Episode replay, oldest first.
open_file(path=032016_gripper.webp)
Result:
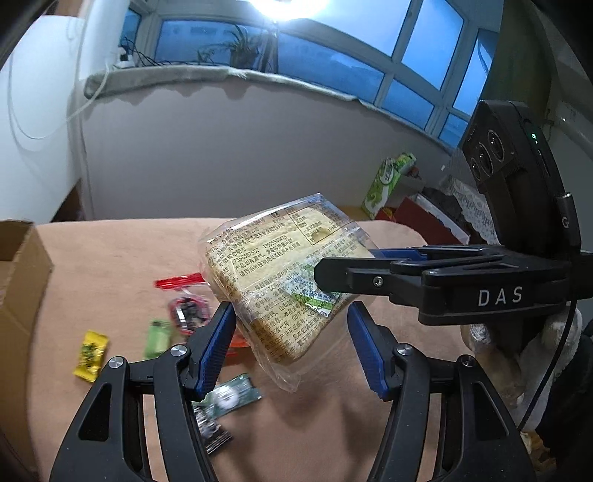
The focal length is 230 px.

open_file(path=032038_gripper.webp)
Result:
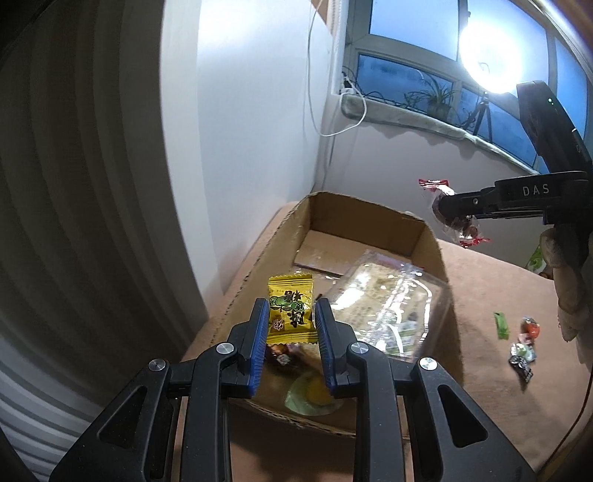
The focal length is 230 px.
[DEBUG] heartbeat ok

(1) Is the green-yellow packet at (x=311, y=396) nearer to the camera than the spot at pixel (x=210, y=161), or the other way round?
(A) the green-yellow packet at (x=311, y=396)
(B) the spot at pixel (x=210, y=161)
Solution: (A) the green-yellow packet at (x=311, y=396)
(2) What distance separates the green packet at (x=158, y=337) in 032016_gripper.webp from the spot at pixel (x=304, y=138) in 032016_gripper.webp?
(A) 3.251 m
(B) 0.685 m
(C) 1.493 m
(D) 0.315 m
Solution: (B) 0.685 m
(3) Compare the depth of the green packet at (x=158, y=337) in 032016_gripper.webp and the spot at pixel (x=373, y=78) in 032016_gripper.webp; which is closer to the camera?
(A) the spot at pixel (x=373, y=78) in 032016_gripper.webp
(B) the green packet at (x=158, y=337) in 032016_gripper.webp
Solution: (B) the green packet at (x=158, y=337) in 032016_gripper.webp
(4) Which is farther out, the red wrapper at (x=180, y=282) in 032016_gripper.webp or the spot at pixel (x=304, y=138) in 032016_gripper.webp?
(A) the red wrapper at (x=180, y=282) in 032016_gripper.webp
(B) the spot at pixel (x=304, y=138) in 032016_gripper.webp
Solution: (B) the spot at pixel (x=304, y=138) in 032016_gripper.webp
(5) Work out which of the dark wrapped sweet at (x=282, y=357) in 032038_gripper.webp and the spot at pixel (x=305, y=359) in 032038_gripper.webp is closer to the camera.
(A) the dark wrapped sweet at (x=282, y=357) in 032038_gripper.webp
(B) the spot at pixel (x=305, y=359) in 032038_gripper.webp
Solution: (B) the spot at pixel (x=305, y=359) in 032038_gripper.webp
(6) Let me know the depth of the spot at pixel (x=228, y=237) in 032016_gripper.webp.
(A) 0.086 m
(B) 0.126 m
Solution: (B) 0.126 m
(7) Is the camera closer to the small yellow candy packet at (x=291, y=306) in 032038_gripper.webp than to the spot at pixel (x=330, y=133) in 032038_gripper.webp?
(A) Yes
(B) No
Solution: (A) Yes
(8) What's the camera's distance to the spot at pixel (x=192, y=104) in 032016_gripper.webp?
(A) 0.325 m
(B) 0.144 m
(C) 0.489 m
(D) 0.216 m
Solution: (C) 0.489 m
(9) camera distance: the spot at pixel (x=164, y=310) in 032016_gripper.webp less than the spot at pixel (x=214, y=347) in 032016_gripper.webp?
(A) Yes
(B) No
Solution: (B) No
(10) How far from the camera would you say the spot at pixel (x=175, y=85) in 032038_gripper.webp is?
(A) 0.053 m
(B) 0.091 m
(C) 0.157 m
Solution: (B) 0.091 m
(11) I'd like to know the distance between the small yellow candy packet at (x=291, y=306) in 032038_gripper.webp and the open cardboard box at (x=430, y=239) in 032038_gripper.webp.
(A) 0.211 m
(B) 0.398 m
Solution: (A) 0.211 m
